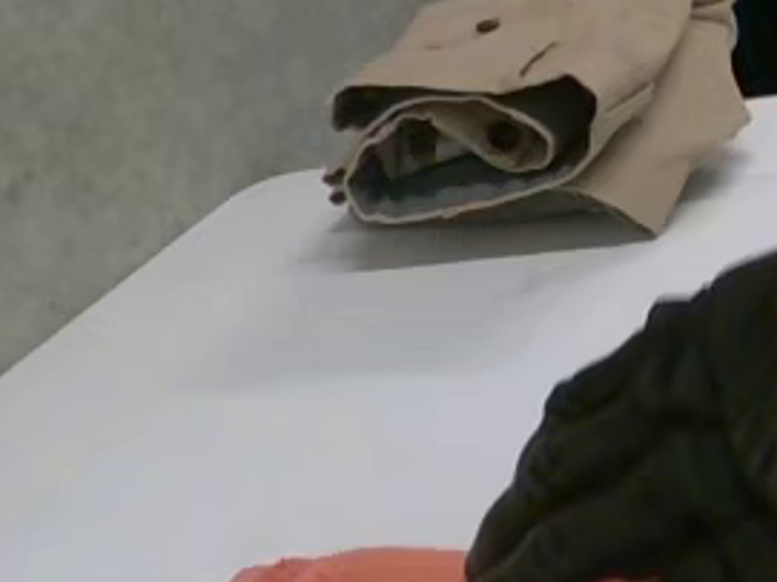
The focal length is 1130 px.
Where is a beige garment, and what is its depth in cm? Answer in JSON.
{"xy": [583, 84], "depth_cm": 57.6}
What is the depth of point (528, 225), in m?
0.684
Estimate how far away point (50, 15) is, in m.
0.864
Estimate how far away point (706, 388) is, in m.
0.238
